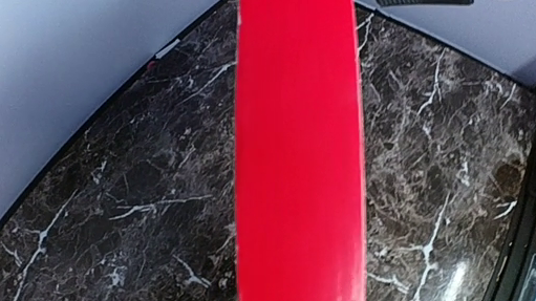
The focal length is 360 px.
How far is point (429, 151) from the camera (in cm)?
56.0
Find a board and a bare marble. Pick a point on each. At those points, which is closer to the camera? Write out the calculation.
Board: pixel (298, 113), depth ≈ 6.2 cm
Bare marble: pixel (105, 283), depth ≈ 44.5 cm
Comparison: 6.2 < 44.5
Answer: board
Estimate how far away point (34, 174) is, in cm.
53.8
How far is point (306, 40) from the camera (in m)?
0.065
